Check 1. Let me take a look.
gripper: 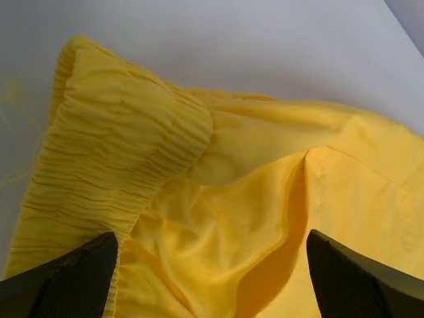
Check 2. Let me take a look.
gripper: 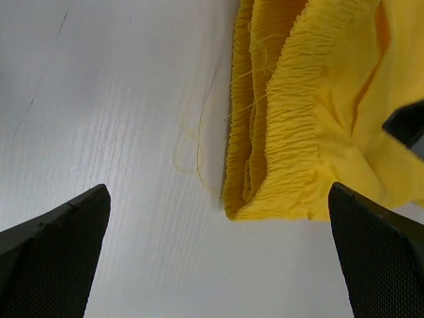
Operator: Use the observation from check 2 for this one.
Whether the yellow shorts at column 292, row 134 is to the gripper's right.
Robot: Yes.
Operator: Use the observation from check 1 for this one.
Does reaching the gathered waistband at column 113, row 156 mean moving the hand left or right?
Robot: Left.
